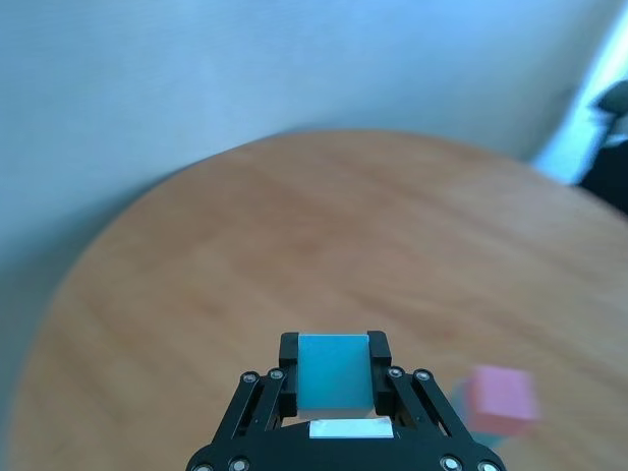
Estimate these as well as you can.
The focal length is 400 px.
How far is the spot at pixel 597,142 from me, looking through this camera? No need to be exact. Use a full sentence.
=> The camera sees the spot at pixel 597,142 at a depth of 106 cm.
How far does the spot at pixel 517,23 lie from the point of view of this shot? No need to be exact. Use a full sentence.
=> Looking through the camera, the spot at pixel 517,23 is about 74 cm away.
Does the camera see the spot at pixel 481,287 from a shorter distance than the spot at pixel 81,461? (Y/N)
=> N.
